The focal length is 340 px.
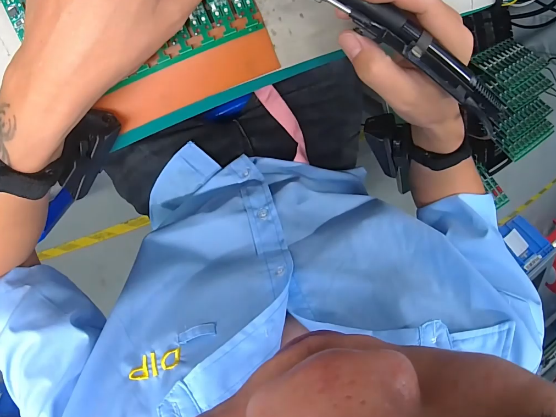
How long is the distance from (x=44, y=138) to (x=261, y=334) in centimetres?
18.5

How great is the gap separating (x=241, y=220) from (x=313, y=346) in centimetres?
28.7

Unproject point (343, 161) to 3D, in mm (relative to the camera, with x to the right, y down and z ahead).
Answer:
(106, -72, 535)

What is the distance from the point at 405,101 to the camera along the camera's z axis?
0.663ft

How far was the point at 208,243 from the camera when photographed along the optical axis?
36.9cm

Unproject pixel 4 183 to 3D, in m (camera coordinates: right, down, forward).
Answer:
(-0.157, -0.010, 0.149)

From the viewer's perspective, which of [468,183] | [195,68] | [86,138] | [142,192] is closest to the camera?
[86,138]

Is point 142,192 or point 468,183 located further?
point 142,192

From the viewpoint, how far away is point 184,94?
231 mm

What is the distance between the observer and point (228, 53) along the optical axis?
0.223 metres

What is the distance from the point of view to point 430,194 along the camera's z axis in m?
0.364

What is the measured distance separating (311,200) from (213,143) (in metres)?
0.169

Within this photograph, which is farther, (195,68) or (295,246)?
(295,246)

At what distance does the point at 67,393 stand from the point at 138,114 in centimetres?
22.8

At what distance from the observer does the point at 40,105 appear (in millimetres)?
132

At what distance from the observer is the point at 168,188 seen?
1.528 ft

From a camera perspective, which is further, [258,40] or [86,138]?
[258,40]

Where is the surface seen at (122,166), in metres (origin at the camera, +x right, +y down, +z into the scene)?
(-0.222, -0.058, 0.446)

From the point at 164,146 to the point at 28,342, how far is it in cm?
32.3

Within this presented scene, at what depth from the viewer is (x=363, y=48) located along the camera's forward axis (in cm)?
18.4

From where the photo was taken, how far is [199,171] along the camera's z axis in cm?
45.7

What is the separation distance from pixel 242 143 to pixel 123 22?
34.3 centimetres

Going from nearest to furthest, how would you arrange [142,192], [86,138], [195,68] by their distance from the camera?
[86,138], [195,68], [142,192]
